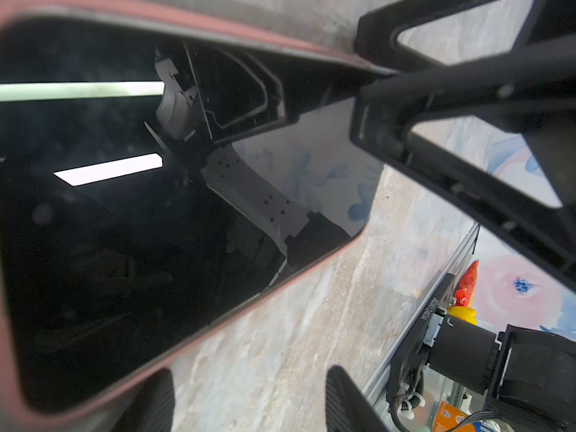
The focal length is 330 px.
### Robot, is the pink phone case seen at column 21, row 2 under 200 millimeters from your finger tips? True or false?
True.

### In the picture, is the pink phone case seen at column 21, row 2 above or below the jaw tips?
Above.

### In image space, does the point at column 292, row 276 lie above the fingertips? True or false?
True.

